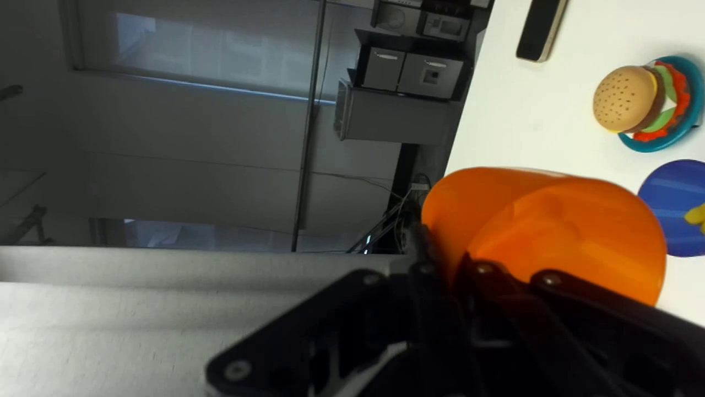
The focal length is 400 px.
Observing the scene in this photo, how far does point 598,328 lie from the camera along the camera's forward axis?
107 mm

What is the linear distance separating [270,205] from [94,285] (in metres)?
1.477

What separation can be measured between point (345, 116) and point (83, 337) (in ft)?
5.756

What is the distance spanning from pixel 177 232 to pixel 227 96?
112.4 centimetres

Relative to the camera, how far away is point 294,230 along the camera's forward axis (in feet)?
10.679

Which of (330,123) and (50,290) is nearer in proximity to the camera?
(50,290)

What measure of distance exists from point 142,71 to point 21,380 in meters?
1.845

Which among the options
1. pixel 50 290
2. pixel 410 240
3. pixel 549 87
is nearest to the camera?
pixel 410 240

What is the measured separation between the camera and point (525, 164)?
0.632 meters

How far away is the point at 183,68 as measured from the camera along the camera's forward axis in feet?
8.385

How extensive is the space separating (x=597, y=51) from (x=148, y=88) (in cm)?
262.7

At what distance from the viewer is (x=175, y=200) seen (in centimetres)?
292.2

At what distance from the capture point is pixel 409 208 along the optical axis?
3.248m

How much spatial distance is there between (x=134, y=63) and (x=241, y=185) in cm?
102.4

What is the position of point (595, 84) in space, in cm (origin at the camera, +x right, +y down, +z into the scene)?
(30.2, -14.5, 50.8)

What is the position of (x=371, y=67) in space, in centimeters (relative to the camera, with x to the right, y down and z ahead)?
(10.1, -77.8, 238.8)

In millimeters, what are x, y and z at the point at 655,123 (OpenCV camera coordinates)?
(295, -74, 397)

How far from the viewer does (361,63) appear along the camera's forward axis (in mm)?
2383

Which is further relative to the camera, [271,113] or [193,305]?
[271,113]

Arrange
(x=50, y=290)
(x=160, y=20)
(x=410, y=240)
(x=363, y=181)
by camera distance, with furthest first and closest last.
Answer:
(x=363, y=181) > (x=160, y=20) > (x=50, y=290) > (x=410, y=240)

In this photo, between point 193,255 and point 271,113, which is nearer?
point 193,255

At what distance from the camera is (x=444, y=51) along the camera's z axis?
250.2 centimetres

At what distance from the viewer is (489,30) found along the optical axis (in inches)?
29.92
